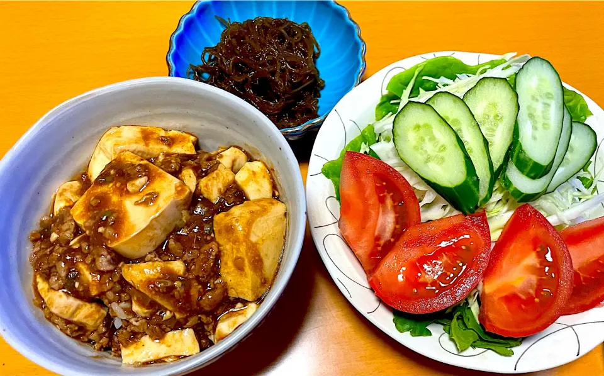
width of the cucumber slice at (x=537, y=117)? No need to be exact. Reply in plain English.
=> Looks like 1 in.
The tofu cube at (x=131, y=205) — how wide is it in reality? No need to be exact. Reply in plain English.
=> That'd be about 2 in.
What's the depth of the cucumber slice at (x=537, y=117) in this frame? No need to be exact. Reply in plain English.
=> That's 11 in.
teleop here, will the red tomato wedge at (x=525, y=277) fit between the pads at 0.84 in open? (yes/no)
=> No
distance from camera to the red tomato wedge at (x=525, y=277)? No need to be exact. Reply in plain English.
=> It's roughly 10 in from the lens.
